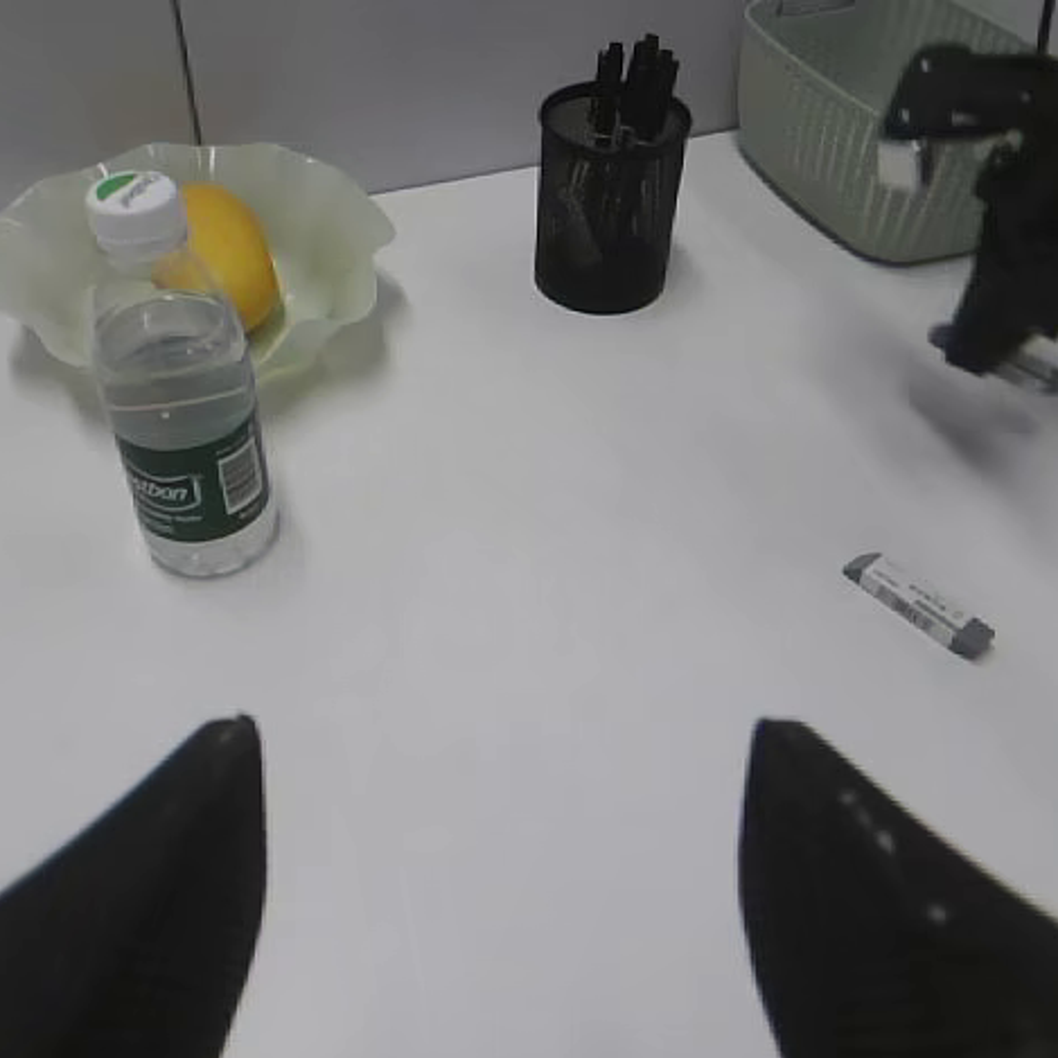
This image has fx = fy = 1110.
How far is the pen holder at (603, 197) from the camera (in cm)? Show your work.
Actual span ≈ 7.4 cm
Edges: (540, 189), (673, 212)
Span in the image = sqrt((673 - 540)^2 + (212 - 189)^2) = 135 px
Depth = focal length * actual span / span in the image = 1110 * 7.4 / 135 = 60.8 cm
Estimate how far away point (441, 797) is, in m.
0.410
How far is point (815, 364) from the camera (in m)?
0.603
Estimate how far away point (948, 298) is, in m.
0.650
